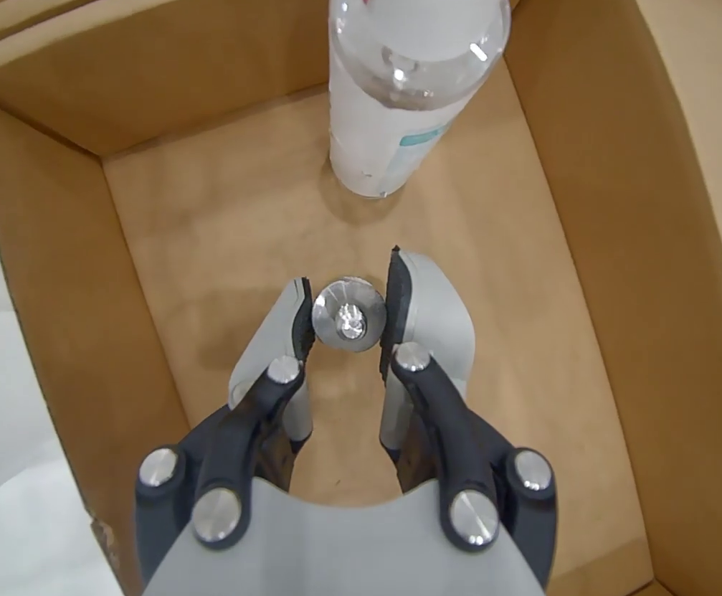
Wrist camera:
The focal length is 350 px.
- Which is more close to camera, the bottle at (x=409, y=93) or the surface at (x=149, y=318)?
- the bottle at (x=409, y=93)
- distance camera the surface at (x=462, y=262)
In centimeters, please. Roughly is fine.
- roughly 17 centimeters
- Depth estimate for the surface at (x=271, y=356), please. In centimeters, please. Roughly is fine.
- roughly 10 centimeters
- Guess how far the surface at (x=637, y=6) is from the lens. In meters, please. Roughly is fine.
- roughly 0.10 meters
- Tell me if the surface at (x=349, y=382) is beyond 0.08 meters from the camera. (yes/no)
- yes
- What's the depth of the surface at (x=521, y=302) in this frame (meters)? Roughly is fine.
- roughly 0.17 meters
